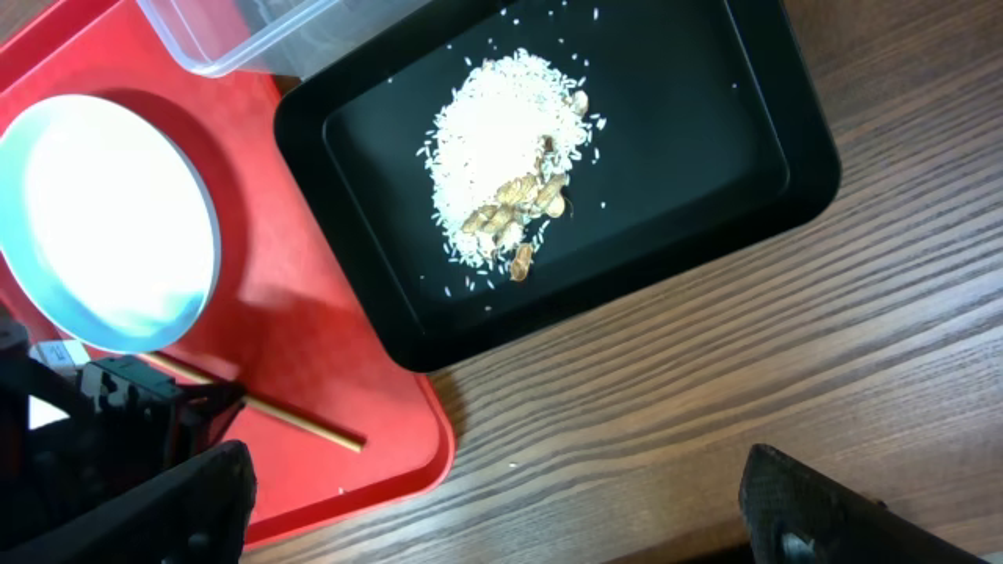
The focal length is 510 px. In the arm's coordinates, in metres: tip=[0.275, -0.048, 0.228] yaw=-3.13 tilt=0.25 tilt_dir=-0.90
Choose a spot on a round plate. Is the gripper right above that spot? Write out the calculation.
Round plate: at (110, 227)
Spot straight below the gripper: (557, 253)
Error right in the picture ≈ -0.331 m
Error up in the picture ≈ 0.009 m
Picture right, in the arm's axes = (cos(yaw), sin(yaw)) = (cos(-3.13), sin(-3.13)) = (-1.000, -0.012)
Picture up, in the arm's axes = (-sin(yaw), cos(yaw)) = (0.012, -1.000)
Move = error right * picture right + error up * picture up = -0.331 * (-1.000, -0.012) + 0.009 * (0.012, -1.000) = (0.331, -0.005) m
New position = tip + move = (0.275, -0.048) + (0.331, -0.005) = (0.606, -0.053) m
Length of the move = sqrt(0.331^2 + (-0.005)^2) = 0.331 m
Lined up (within 0.02 m)? 0.331 >= 0.02, so no
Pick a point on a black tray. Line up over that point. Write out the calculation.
Black tray: at (715, 173)
Spot straight below the gripper: (557, 253)
Error right in the picture ≈ 0.090 m
Error up in the picture ≈ 0.050 m
Picture right, in the arm's axes = (cos(yaw), sin(yaw)) = (cos(-3.13), sin(-3.13)) = (-1.000, -0.012)
Picture up, in the arm's axes = (-sin(yaw), cos(yaw)) = (0.012, -1.000)
Move = error right * picture right + error up * picture up = 0.090 * (-1.000, -0.012) + 0.050 * (0.012, -1.000) = (-0.089, -0.051) m
New position = tip + move = (0.275, -0.048) + (-0.089, -0.051) = (0.186, -0.099) m
Length of the move = sqrt((-0.089)^2 + (-0.051)^2) = 0.103 m
Lined up before the move (within 0.02 m)? 0.103 >= 0.02, so no
